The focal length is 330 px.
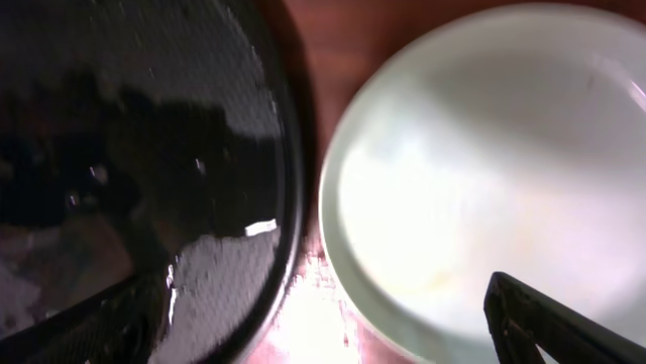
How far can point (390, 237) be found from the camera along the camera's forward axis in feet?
0.630

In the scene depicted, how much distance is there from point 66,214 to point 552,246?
319 mm

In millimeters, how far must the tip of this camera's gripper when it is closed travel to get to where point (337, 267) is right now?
89

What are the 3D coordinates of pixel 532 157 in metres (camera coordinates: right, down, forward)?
(0.114, -0.013, 0.175)

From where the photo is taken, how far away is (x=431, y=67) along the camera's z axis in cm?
16.4

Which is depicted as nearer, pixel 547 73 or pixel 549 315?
pixel 549 315

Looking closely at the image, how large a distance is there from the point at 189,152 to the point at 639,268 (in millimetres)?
264

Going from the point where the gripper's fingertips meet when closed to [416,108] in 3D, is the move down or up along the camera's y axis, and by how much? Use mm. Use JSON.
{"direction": "up", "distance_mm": 73}

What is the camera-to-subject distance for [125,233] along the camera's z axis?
9.05 inches

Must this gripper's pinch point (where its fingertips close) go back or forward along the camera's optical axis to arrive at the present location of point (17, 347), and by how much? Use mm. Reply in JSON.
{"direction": "back", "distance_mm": 39}

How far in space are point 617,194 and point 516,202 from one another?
4.8 centimetres

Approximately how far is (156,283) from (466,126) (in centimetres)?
16.2

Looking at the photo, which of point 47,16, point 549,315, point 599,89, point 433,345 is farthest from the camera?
point 47,16

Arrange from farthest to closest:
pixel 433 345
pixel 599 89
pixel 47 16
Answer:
pixel 47 16, pixel 433 345, pixel 599 89

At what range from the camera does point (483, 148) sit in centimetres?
17.8

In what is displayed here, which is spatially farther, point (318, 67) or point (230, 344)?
point (230, 344)

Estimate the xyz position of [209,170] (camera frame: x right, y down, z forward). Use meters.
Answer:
(-0.071, -0.007, 0.212)

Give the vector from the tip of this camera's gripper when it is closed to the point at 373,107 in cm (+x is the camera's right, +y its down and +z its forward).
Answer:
(2.8, -7.2, 7.4)

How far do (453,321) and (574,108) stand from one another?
133 millimetres

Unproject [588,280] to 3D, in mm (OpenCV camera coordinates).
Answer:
(148, 55, 178)

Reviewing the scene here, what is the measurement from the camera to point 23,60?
0.224 m

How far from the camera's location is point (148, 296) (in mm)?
88

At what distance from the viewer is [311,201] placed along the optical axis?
20.5cm

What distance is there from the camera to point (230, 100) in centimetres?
20.3

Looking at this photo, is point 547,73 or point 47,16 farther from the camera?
point 47,16

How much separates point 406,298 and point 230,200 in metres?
0.125

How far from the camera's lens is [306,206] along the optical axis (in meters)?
0.205
